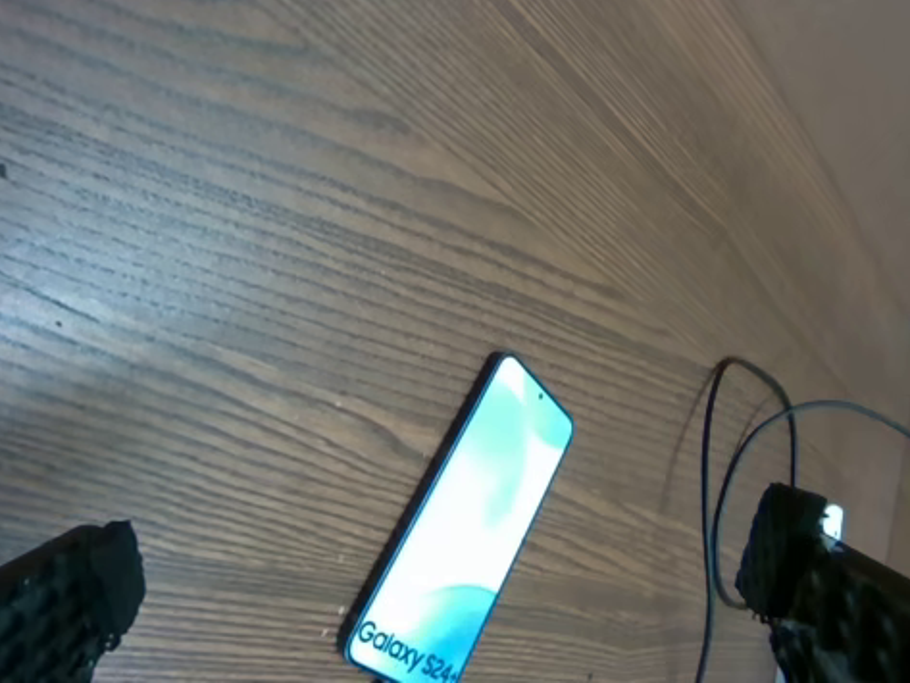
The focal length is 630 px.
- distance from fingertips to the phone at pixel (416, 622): 8.1 inches
